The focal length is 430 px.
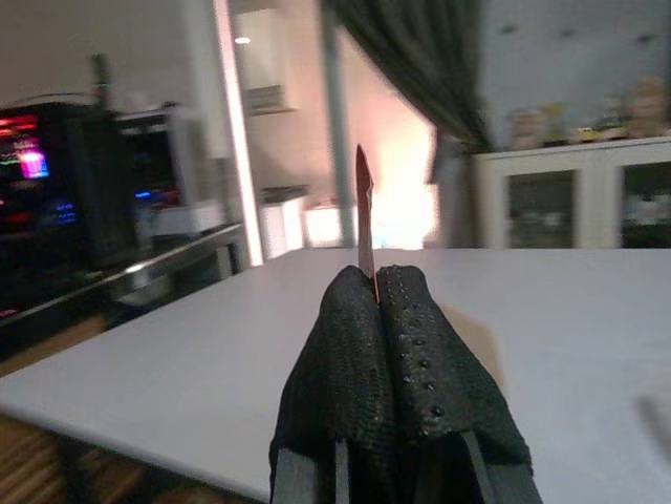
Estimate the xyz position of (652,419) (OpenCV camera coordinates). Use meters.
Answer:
(0.224, 0.120, 0.297)

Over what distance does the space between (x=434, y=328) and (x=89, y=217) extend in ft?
3.265

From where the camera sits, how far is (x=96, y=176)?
2.992ft

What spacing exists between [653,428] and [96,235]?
98.7 centimetres

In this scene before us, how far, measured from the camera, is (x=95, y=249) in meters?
0.917

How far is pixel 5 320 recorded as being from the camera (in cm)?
74.5

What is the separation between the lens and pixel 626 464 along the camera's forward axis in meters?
0.262

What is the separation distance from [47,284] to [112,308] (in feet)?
0.477

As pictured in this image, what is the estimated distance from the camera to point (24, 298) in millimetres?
793

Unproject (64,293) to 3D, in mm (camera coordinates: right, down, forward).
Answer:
(-542, 85, 832)

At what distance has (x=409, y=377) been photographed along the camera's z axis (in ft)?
0.201

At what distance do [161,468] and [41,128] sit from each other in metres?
0.835

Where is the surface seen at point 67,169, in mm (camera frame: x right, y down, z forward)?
(-560, -168, 870)

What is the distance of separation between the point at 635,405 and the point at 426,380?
0.343 metres

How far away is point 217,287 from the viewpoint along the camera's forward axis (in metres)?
0.779

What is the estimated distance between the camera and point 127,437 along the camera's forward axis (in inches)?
13.74

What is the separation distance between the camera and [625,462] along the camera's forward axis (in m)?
0.264

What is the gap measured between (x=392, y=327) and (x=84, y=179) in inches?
38.79
